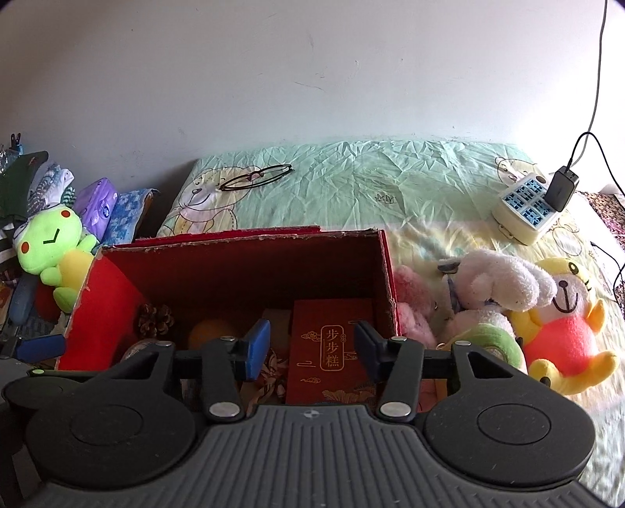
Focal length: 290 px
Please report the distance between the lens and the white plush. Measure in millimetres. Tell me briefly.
In this image, the depth of the white plush is roughly 226 mm.
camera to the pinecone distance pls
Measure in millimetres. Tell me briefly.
In camera coordinates, the pinecone has a depth of 306 mm.
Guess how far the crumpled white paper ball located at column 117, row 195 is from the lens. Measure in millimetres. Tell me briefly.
I can't find the crumpled white paper ball in this picture.
